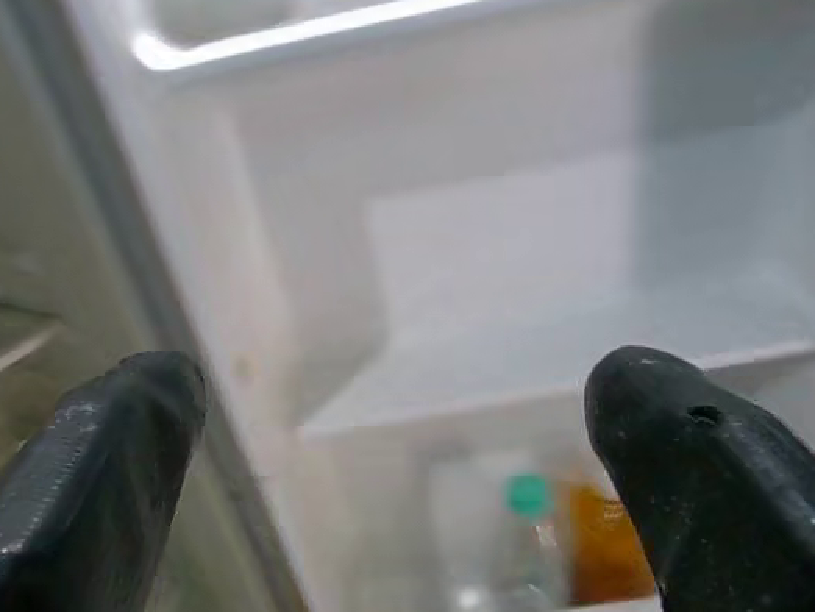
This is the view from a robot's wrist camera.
**Is the green cap seen at (x=530, y=495) too wide to be grasped by fingers that can open only to 5.9 cm?
A. No
B. Yes**
A

**Given the location of the green cap seen at (x=530, y=495), what camera-frame translation (left/right, up/down, forward/back) would bring the orange bottle seen at (x=609, y=561) to it?
A. right: 7 cm, down: 6 cm, back: 4 cm
B. left: 7 cm, up: 6 cm, back: 4 cm
C. right: 7 cm, up: 6 cm, back: 4 cm
D. left: 7 cm, down: 6 cm, back: 4 cm**
B

